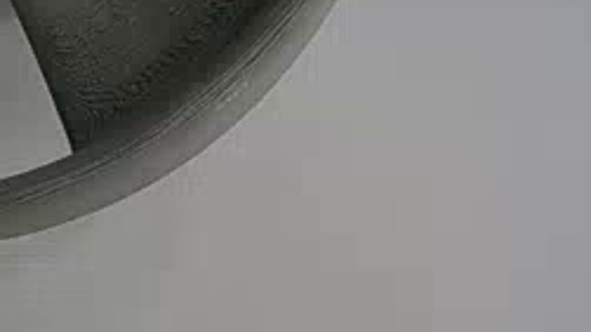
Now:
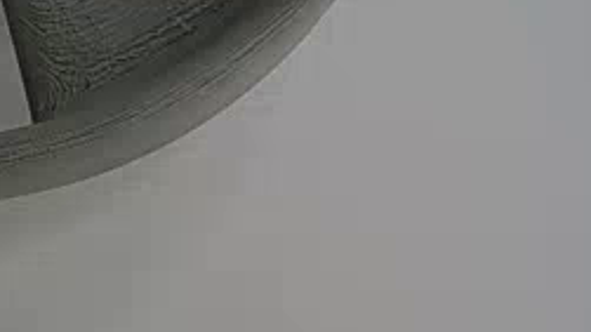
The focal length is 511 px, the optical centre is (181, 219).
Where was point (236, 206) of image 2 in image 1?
[198, 234]
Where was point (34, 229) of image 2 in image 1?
[30, 241]
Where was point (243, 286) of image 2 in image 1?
[198, 301]
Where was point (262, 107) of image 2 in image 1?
[226, 155]
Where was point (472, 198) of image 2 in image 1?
[393, 244]
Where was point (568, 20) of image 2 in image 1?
[484, 102]
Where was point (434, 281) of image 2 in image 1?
[356, 309]
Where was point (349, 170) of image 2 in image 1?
[293, 213]
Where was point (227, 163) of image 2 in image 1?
[193, 199]
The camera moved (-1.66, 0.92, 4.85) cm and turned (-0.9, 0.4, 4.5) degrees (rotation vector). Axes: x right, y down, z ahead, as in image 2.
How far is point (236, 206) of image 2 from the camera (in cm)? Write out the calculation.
Same point in image 1: (198, 234)
Lens distortion: small
Without the rotation = (198, 234) rotated by (0.9, -0.4, -4.5) degrees = (195, 225)
Shift in x = 195 - 236 = -41 px
Pixels from centre = 195 - 181 = 14 px
Depth = (focal length · move right - pixels from centre · move ahead) / shift = (511 · (-1.66) - 14 · 4.85) / (-41) = (-848.26 - 67.9) / (-41) = -916.16 / (-41) = 22.3 cm
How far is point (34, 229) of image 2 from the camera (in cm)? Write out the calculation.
Same point in image 1: (30, 241)
Lens distortion: small
Without the rotation = (30, 241) rotated by (0.9, -0.4, -4.5) degrees = (28, 245)
Shift in y = 245 - 229 = 16 px
Pixels from centre = 245 - 219 = 26 px
Depth = (focal length · move down - pixels from centre · move ahead) / shift = (511 · 0.92 - 26 · 4.85) / 16 = (470.12 - 126.1) / 16 = 344.02 / 16 = 21.5 cm
